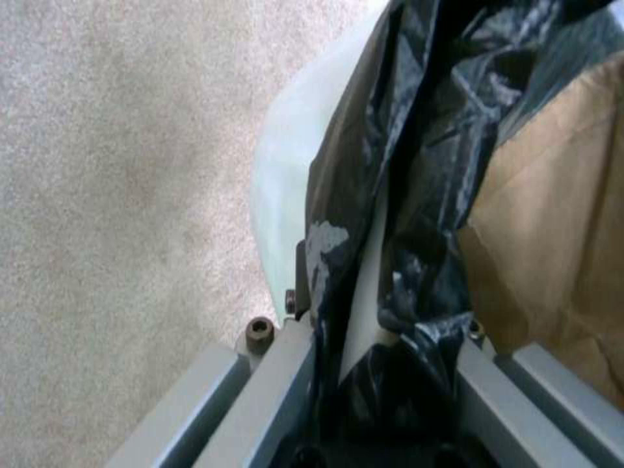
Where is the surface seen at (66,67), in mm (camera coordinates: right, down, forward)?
(-235, -119, 303)

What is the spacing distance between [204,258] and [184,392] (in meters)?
0.384

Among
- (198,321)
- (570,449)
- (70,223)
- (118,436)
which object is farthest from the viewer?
(198,321)

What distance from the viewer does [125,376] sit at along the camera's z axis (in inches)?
14.51

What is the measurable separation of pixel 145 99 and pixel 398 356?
37.5 centimetres

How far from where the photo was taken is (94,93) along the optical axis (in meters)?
0.323

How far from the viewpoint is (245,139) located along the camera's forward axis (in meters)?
0.480

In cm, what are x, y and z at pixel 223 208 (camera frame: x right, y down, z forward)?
(-12.7, -2.6, 45.8)

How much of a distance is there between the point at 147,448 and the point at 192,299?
0.390 m

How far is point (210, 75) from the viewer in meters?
0.418

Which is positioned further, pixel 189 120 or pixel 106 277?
pixel 189 120

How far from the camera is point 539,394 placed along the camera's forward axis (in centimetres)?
7.9

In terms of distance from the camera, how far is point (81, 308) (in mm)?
330

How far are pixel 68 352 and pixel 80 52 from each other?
0.226 meters

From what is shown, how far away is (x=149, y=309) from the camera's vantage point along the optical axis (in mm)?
386

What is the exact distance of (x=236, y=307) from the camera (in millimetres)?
493

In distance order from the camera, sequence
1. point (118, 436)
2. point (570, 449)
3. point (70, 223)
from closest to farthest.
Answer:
point (570, 449)
point (70, 223)
point (118, 436)

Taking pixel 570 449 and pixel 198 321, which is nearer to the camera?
pixel 570 449

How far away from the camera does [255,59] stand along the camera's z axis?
0.473 metres

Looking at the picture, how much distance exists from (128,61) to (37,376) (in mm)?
255

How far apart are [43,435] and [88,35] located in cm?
30.0

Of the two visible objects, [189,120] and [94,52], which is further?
[189,120]

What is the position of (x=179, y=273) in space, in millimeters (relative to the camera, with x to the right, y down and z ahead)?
(-172, 39, 413)
